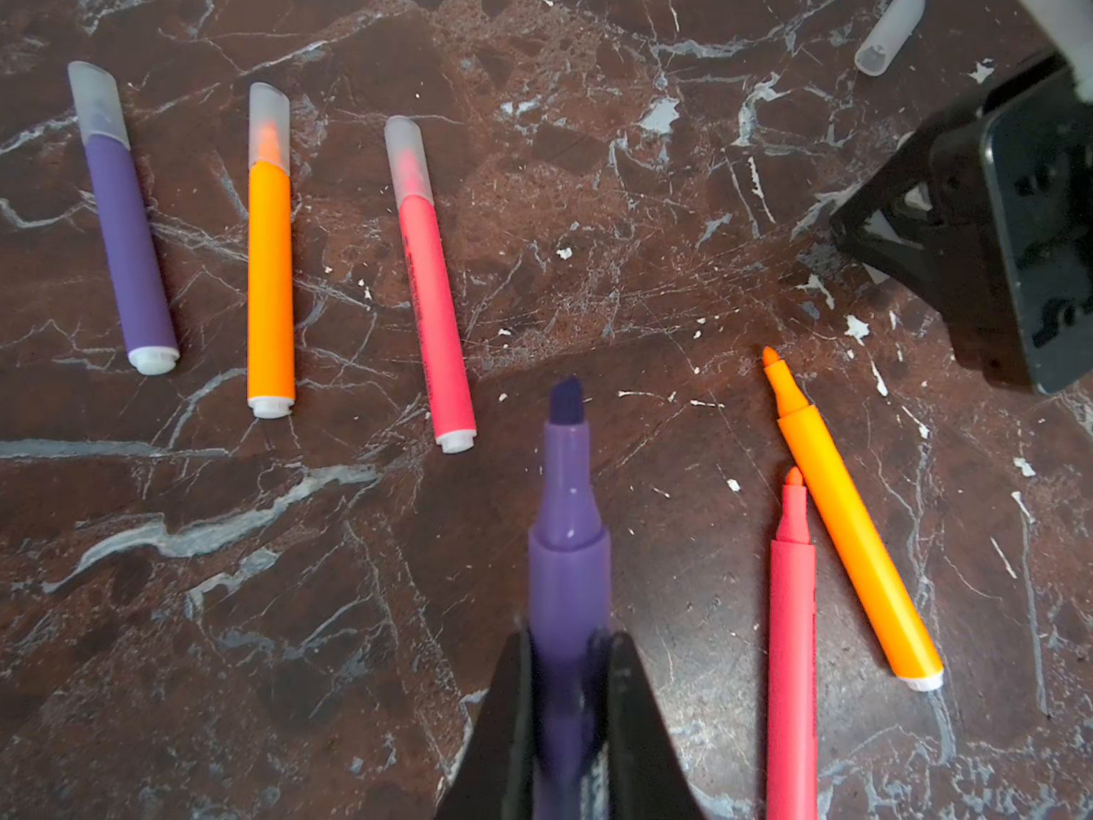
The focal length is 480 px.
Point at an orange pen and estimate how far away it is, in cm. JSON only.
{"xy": [869, 564], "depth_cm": 17.3}
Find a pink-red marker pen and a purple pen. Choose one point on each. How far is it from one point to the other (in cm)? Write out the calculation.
Pink-red marker pen: at (444, 367), depth ≈ 18.5 cm
Purple pen: at (143, 308), depth ≈ 18.8 cm
Difference across the image ≈ 12.1 cm
Depth difference = 18.8 - 18.5 = 0.3 cm
Total distance = sqrt(difference across the image^2 + depth difference^2) = sqrt(12.1^2 + 0.3^2) = 12.1 cm
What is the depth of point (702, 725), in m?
0.171
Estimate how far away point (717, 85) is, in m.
0.227
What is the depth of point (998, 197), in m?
0.105
